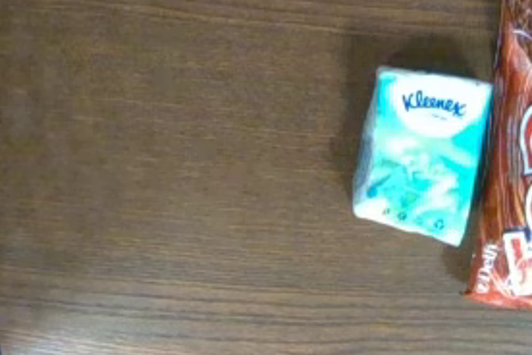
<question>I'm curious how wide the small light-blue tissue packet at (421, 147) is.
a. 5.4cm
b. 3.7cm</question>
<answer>a</answer>
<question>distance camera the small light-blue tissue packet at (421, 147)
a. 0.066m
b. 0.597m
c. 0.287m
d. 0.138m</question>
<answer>c</answer>
